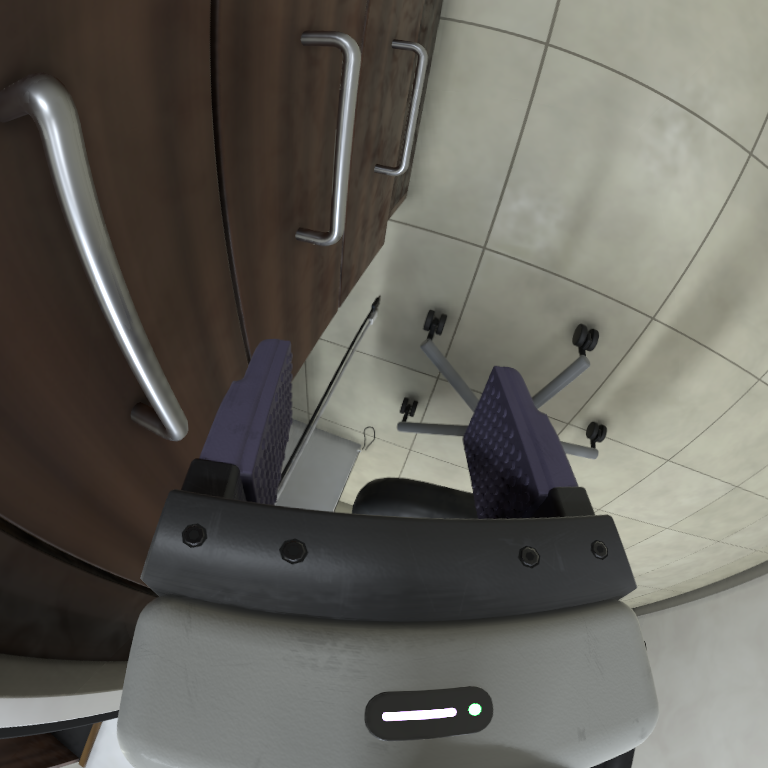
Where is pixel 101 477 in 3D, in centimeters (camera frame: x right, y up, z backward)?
(-12.7, -4.2, -13.2)

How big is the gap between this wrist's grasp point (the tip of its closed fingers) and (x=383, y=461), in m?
1.345

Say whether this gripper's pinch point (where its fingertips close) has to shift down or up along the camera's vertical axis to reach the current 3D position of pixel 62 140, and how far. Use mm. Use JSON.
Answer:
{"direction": "up", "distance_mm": 55}

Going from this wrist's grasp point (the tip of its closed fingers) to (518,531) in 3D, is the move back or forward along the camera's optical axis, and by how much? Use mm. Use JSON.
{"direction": "back", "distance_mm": 64}

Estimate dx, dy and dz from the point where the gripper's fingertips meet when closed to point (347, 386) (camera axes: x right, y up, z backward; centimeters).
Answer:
(-11.3, -0.4, -102.4)

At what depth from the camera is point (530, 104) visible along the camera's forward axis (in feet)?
1.479

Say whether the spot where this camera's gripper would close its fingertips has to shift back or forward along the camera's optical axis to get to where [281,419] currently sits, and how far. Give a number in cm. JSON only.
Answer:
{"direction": "back", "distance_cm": 2.0}

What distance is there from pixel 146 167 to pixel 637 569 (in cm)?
237.7

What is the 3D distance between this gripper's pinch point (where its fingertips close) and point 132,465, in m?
0.132

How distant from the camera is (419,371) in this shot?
100.3 centimetres

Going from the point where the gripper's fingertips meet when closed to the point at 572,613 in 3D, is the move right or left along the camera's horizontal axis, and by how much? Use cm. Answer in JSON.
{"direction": "right", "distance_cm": 3.4}

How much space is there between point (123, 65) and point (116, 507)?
0.188m

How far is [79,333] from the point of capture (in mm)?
104

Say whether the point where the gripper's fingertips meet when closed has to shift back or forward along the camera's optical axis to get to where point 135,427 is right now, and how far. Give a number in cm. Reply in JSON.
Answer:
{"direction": "forward", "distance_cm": 2.0}

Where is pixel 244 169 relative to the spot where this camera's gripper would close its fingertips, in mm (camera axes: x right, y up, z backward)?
(-73, 114, -31)

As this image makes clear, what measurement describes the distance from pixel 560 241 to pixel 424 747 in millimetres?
732

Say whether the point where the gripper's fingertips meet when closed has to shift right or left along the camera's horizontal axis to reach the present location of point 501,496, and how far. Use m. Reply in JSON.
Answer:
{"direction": "right", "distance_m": 0.033}

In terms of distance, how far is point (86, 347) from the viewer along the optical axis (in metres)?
0.109

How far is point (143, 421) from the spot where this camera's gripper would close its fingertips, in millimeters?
110

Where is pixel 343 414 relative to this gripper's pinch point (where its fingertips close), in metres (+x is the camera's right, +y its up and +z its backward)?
(-0.140, -0.101, -1.151)
